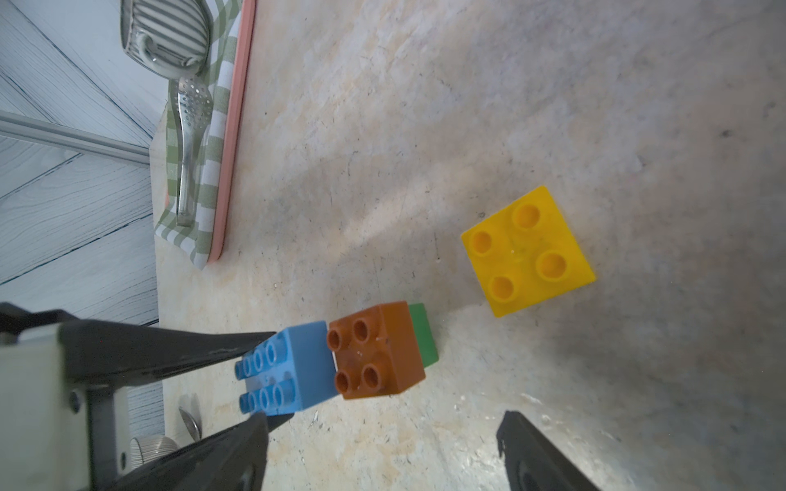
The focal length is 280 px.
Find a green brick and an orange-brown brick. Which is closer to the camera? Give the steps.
Green brick: at (430, 356), depth ≈ 14.4 cm
Orange-brown brick: at (372, 341), depth ≈ 10.4 cm
Comparison: 10.4 < 14.4
Answer: orange-brown brick
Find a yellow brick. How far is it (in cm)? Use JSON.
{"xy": [530, 264], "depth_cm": 8.7}
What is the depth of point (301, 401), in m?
0.106
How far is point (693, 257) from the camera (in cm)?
9.2
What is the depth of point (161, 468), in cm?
9.8
